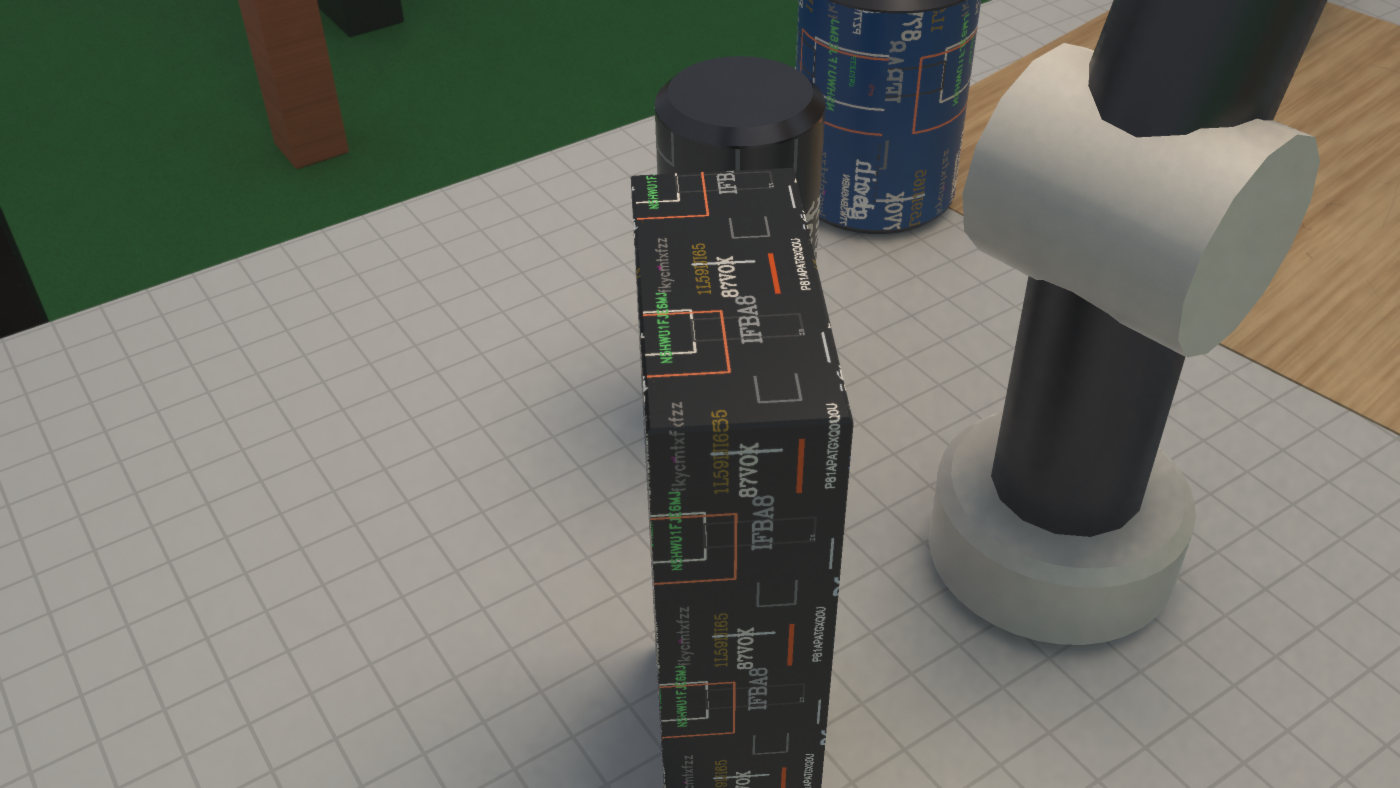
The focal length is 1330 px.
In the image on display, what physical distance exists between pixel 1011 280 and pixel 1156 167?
242mm

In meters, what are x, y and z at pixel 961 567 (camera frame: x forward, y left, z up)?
(0.417, -0.082, -0.054)

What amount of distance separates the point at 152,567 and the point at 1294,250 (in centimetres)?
47.2

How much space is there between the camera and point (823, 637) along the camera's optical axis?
28.2 centimetres

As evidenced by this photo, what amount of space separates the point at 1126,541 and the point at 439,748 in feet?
0.702

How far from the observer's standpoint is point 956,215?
597mm

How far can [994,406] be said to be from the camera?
0.500 meters

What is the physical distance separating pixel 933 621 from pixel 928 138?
0.725 ft

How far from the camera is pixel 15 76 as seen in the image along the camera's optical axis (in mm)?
2171

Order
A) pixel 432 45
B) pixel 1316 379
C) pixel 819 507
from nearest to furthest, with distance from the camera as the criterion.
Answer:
pixel 819 507 → pixel 1316 379 → pixel 432 45

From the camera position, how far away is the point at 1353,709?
1.303ft

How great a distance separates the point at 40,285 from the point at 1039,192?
1.695 m

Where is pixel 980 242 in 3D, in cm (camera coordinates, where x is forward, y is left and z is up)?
(36.5, -7.7, 4.2)

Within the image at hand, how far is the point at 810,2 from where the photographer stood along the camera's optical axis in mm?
531

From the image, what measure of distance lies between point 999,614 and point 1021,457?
2.05 inches

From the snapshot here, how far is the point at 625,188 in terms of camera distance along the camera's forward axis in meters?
0.617

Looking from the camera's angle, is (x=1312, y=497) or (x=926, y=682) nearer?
(x=926, y=682)

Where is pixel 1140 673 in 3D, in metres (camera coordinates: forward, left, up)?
(0.408, -0.135, -0.086)

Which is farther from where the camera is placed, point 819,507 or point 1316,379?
point 1316,379

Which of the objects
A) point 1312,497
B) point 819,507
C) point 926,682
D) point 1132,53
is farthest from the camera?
point 1312,497

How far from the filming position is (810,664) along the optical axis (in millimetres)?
287

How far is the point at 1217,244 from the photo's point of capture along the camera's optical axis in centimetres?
31.4

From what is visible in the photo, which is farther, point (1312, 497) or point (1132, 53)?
point (1312, 497)
